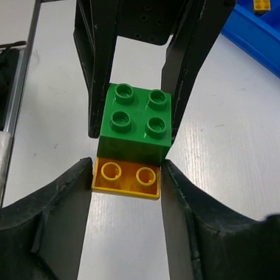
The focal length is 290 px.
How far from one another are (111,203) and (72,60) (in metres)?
0.319

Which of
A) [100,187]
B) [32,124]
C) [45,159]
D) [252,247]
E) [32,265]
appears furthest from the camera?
[32,124]

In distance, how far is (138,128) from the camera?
0.417ft

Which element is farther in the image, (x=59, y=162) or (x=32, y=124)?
(x=32, y=124)

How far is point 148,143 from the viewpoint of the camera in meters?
0.124

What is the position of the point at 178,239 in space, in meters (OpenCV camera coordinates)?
(0.011, 0.028, 0.081)

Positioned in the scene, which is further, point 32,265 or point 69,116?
point 69,116

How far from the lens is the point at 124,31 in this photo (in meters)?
0.182

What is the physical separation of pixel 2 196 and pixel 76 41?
0.416 meters

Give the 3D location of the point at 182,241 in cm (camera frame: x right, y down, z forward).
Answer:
(1.1, 2.5, 7.3)

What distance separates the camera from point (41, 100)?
1.883 ft

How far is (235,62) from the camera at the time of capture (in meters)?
0.561

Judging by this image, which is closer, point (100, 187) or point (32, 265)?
point (32, 265)

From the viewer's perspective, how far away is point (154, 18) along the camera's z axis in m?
0.173

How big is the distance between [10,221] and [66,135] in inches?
18.72

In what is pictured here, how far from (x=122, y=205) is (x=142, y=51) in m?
0.318

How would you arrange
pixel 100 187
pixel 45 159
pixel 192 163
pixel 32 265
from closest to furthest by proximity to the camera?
pixel 32 265, pixel 100 187, pixel 192 163, pixel 45 159

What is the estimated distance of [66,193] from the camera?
0.097 meters

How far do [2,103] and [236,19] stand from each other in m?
0.478

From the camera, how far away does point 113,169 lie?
134 mm

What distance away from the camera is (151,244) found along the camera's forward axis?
1.446ft

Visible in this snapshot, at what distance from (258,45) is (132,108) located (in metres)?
0.482

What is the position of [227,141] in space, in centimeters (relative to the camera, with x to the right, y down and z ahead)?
(14.9, 0.2, 49.5)
